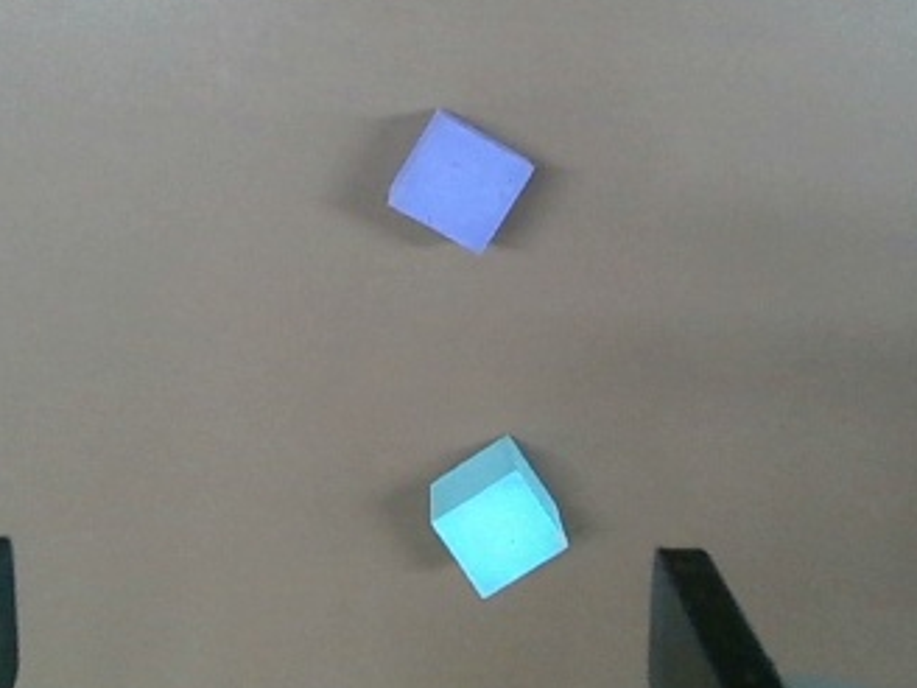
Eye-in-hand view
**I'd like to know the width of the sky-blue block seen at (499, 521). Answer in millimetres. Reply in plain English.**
A grasp on the sky-blue block seen at (499, 521) requires a jaw opening of about 70 millimetres.

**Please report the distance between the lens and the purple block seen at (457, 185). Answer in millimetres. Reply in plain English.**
From where the picture was taken, the purple block seen at (457, 185) is about 616 millimetres away.

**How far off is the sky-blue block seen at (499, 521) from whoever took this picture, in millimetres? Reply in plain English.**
From the lens, the sky-blue block seen at (499, 521) is about 646 millimetres away.

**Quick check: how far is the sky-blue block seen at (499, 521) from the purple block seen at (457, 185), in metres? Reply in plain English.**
The vector from the sky-blue block seen at (499, 521) to the purple block seen at (457, 185) has a length of 0.204 metres.

